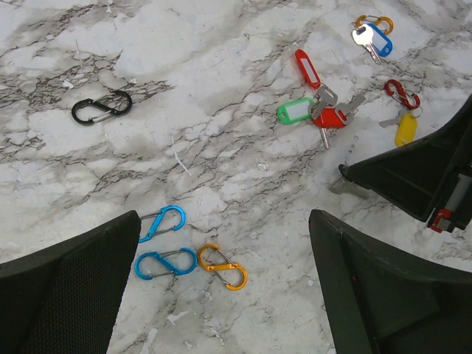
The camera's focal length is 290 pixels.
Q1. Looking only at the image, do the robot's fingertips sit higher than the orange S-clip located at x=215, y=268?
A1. yes

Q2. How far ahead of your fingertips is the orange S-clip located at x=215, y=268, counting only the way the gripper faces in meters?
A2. 0.023

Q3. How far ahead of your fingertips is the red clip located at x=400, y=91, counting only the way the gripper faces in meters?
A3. 0.229

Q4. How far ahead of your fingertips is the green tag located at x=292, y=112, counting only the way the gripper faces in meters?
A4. 0.171

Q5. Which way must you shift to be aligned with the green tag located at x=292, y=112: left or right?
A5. right

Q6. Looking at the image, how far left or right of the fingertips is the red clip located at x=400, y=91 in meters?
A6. 0.210 right

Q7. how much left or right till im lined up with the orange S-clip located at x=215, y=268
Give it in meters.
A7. 0.013 left

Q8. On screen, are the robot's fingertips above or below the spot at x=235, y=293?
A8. above

